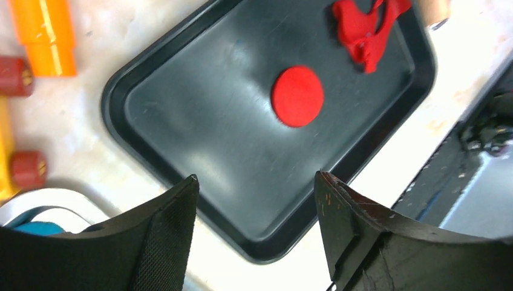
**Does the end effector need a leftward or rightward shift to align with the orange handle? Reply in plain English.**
It's left for the orange handle.

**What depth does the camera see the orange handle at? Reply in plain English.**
Maybe 163 millimeters.

